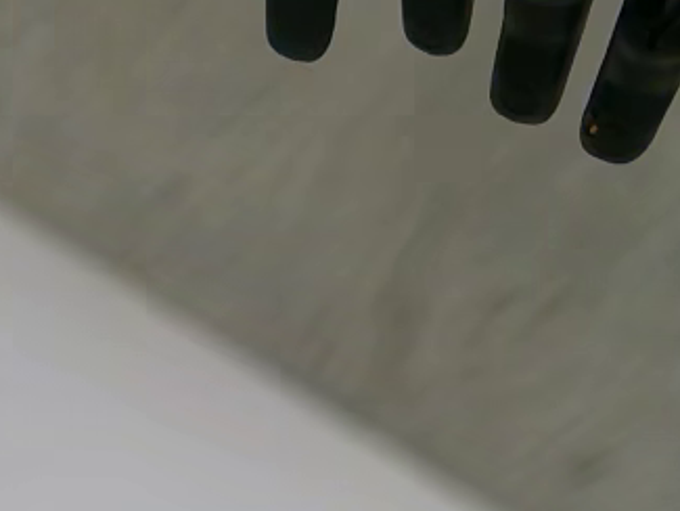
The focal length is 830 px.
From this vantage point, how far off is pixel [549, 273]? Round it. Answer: 62 centimetres.
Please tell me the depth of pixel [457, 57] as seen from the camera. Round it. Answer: 65 centimetres.
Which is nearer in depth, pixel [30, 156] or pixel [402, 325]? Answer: Pixel [402, 325].
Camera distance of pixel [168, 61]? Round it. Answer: 75 centimetres.
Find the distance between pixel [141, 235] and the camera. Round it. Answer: 76 centimetres.
